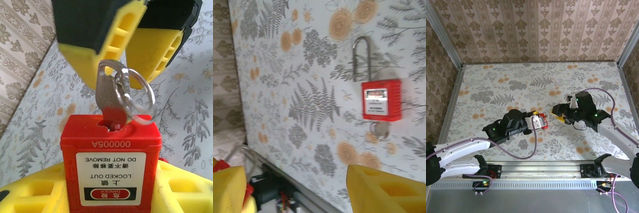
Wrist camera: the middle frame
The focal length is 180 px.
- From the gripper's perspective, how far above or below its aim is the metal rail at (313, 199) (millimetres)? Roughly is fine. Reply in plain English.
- 274mm down.
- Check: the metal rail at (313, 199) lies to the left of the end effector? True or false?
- false
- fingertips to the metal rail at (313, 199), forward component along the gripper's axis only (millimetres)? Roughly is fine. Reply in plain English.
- 193mm more.
